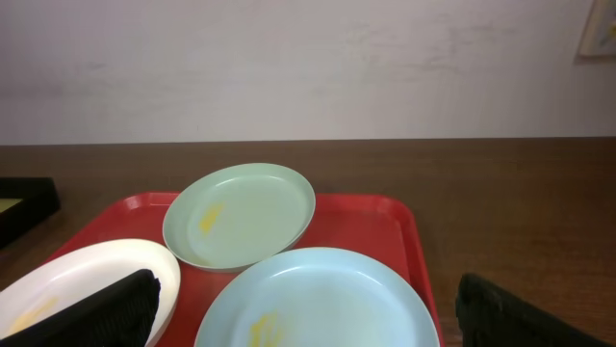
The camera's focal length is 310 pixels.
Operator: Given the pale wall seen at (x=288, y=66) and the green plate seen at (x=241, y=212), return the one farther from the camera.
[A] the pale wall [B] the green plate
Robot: [A]
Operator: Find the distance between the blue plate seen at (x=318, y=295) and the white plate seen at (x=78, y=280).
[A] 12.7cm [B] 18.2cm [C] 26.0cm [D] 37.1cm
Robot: [C]
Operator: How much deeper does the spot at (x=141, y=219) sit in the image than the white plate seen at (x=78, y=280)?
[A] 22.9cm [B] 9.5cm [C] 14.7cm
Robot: [B]
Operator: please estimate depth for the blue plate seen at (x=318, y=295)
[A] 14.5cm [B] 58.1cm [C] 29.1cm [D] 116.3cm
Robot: [C]
